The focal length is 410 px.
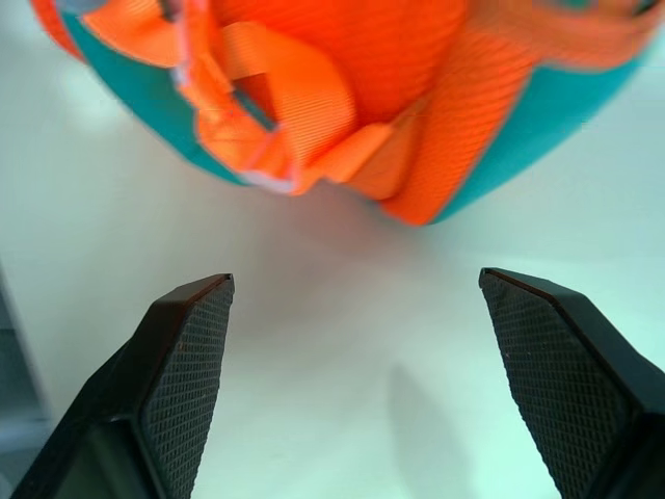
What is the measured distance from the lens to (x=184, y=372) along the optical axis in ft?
0.223

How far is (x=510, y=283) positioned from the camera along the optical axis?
91 mm

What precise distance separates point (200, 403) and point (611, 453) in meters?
0.067

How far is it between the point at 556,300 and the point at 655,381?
0.71 inches

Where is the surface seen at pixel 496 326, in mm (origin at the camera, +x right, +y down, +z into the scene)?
(41, 19, 99)

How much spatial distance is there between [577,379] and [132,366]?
7.0 centimetres

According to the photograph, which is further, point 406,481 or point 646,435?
point 406,481

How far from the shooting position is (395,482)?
0.444 ft

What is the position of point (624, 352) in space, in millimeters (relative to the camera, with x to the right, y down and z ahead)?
(47, 16, 64)

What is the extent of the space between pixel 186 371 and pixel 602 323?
0.072 metres

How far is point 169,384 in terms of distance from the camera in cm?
6.3

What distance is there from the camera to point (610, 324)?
0.230 feet

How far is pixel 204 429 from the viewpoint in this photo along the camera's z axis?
0.078 metres

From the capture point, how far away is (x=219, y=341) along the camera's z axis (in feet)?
0.296

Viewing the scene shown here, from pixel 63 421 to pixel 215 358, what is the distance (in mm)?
32

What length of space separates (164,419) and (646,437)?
2.75 inches

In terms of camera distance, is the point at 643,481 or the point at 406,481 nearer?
the point at 643,481

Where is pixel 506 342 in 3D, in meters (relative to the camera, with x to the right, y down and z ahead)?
(0.041, 0.021, 0.093)

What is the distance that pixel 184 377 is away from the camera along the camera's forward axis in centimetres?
6.8

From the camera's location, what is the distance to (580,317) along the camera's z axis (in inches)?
2.73
